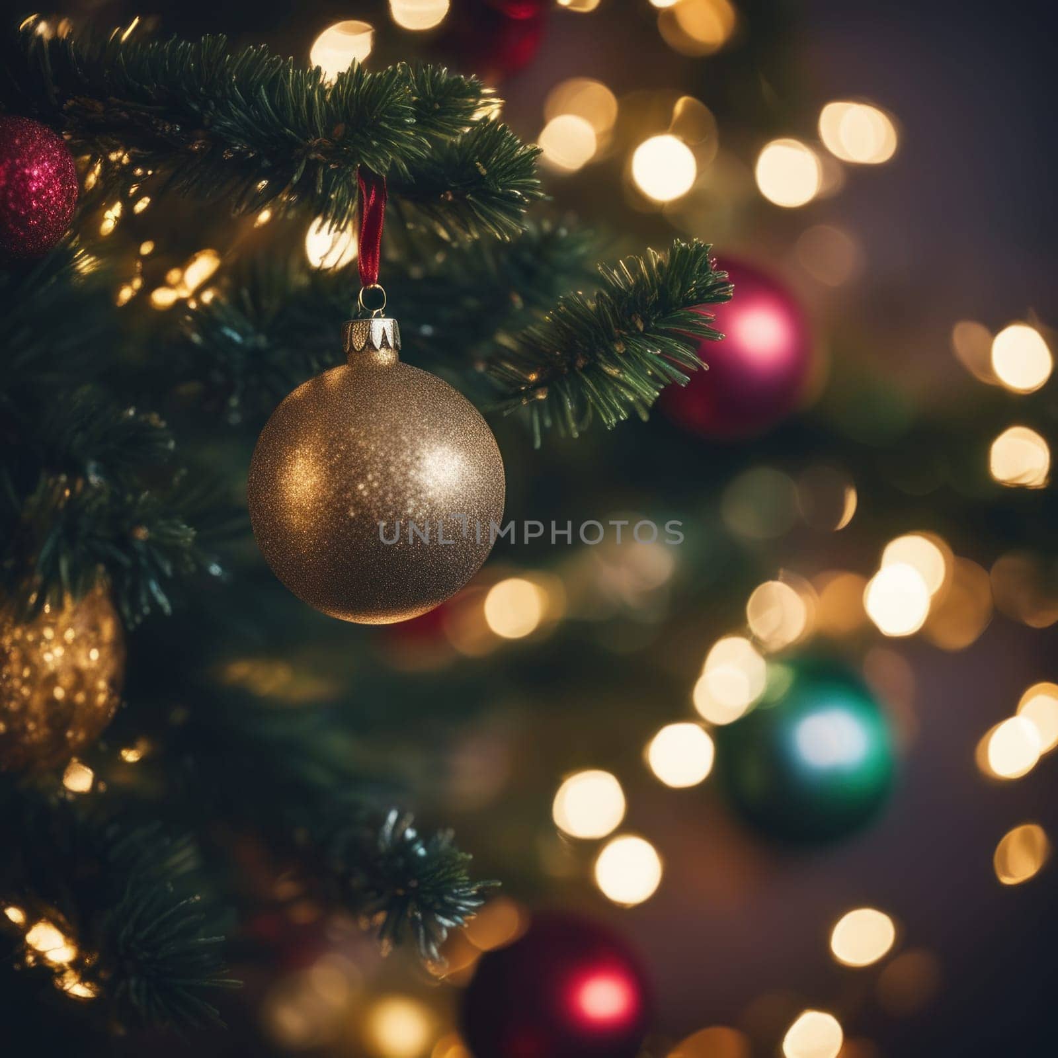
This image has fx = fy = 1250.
How far is the gold glitter ornament near (375,485) to the red ribbon hanger near (370,223)? [inches] A rough figure will do. Answer in JSON. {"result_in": 3}
Of the green ornament near (809,756) and the gold glitter ornament near (375,485), which is a longer way from the camera? Answer in JSON. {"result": "green ornament"}
Could a parallel gripper set to 1 inch close around the green ornament near (809,756)? Answer in JSON. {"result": false}
Of the red ribbon hanger and the red ornament near (746,361), which is a longer way from the camera? Answer in JSON. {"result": "red ornament"}
